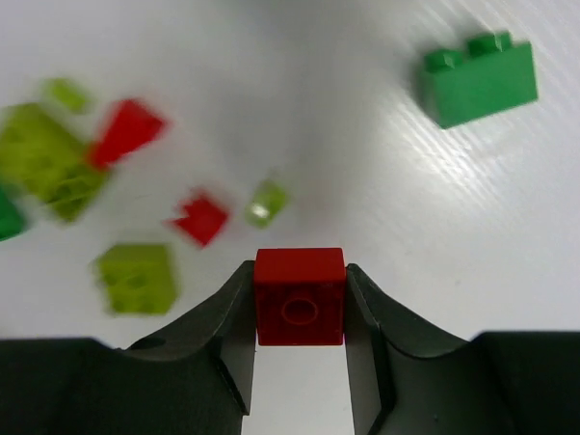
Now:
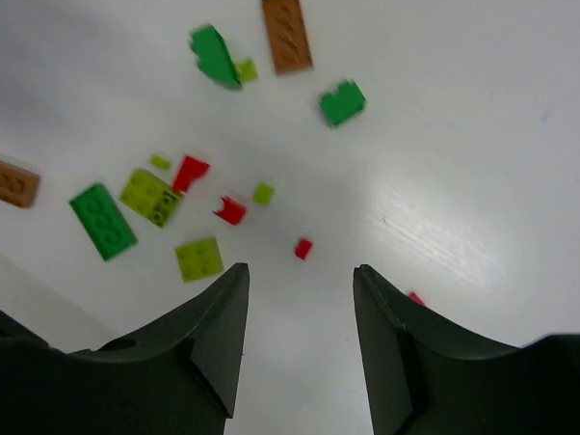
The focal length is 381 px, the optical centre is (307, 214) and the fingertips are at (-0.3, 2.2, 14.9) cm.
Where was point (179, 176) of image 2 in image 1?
[107, 138]
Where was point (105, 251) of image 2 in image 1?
out of view
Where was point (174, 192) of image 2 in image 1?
[96, 166]
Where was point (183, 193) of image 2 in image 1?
[113, 166]
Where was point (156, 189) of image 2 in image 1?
[60, 159]
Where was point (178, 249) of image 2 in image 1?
[101, 264]
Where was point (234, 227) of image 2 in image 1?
[200, 249]
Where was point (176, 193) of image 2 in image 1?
[100, 168]
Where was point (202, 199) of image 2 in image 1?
[150, 180]
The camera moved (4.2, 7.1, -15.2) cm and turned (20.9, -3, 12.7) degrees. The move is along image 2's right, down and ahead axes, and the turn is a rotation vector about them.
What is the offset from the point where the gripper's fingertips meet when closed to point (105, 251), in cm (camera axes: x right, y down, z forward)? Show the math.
Match in image 1: out of view, so can't triangulate
Depth ≈ 33.7 cm
Right of the camera ≈ -18.1 cm
Down from the camera ≈ 3.2 cm
Offset = (right, down, depth) − fingertips = (-18.1, 3.2, 33.7) − (-0.3, 2.2, 14.9) = (-17.8, 1.0, 18.8) cm
Would the fingertips close on that exact spot? no
